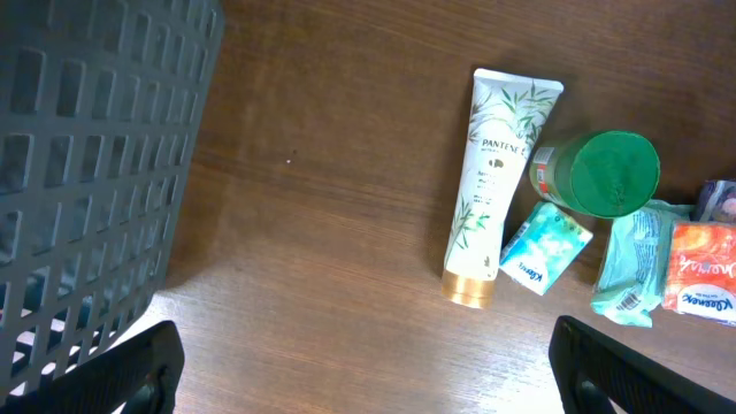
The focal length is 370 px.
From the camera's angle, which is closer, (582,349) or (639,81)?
(582,349)

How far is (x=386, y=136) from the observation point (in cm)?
36.1

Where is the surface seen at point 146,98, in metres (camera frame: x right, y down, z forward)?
(-0.149, -0.073, 0.247)

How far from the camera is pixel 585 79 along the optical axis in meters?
0.345

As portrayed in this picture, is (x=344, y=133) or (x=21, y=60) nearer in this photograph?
(x=21, y=60)

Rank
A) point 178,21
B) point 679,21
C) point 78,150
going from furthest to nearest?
point 679,21 → point 178,21 → point 78,150

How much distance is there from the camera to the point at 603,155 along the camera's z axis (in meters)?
0.273

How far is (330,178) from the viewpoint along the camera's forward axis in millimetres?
370

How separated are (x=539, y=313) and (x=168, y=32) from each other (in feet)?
1.331

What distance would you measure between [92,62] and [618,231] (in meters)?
0.407

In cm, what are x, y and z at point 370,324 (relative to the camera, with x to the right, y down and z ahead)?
(0.1, 12.3, 39.2)

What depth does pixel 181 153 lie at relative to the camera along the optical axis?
0.340 m

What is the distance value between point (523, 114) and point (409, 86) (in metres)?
0.106

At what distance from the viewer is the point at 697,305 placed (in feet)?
0.990

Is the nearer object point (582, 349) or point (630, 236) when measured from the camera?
point (582, 349)

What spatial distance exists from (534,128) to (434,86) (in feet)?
0.322

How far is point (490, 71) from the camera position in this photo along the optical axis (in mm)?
338

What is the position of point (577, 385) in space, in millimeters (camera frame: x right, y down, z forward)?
(47, 40, 83)

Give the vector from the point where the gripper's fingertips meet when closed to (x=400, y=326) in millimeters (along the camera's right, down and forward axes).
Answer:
(34, 90, 295)

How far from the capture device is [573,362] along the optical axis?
0.276 feet

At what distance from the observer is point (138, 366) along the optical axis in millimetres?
77

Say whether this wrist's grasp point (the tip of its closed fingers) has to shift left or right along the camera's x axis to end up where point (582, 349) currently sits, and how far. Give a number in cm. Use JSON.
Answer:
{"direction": "right", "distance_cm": 4.8}

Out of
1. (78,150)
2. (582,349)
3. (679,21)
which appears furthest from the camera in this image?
(679,21)

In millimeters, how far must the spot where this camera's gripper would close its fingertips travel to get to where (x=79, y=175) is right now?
201

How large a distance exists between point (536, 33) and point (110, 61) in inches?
13.22

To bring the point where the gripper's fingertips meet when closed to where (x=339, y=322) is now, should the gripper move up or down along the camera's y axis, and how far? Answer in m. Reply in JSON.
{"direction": "down", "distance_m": 0.087}

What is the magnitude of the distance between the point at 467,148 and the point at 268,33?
0.216 m
